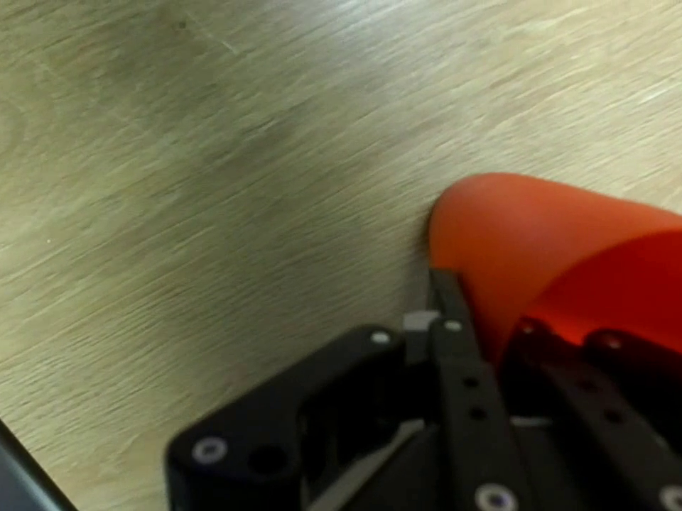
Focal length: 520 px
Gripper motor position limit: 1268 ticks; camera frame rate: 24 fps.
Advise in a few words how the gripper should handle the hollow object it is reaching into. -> Pinch the wall gently.
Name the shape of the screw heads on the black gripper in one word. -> Round
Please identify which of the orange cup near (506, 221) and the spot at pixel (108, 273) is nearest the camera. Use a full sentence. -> Weighing the orange cup near (506, 221) against the spot at pixel (108, 273) for camera distance, the nearer is the orange cup near (506, 221).
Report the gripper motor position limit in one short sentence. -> The gripper motor position limit is 1268 ticks.
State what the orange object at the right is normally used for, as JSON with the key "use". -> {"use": "holding drinks"}
